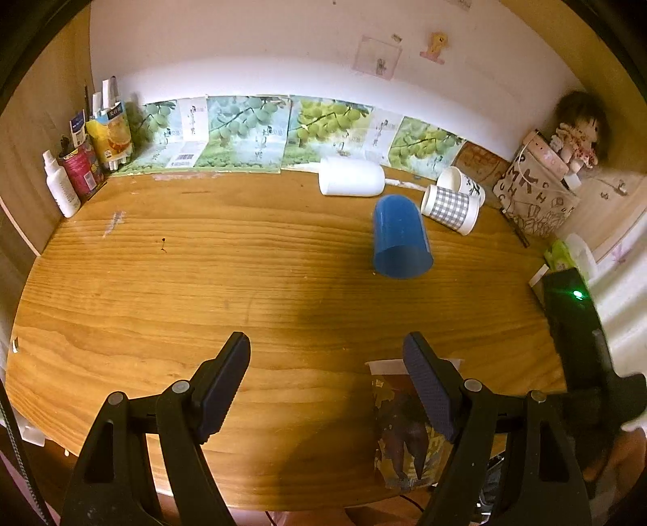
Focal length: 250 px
- Which has more distance from the camera: the point at (430, 210) or the point at (240, 325)?
- The point at (430, 210).
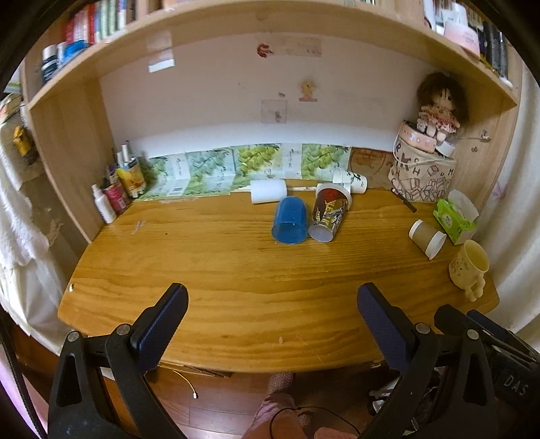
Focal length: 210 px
- Which has more distance from the camera: the point at (195, 273) or the point at (301, 146)?
- The point at (301, 146).
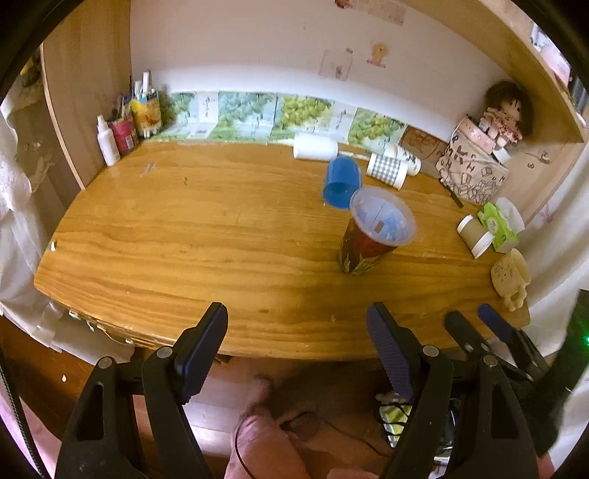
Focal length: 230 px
- Which has more distance from the camera: the point at (275, 248) or the point at (316, 207)?
- The point at (316, 207).
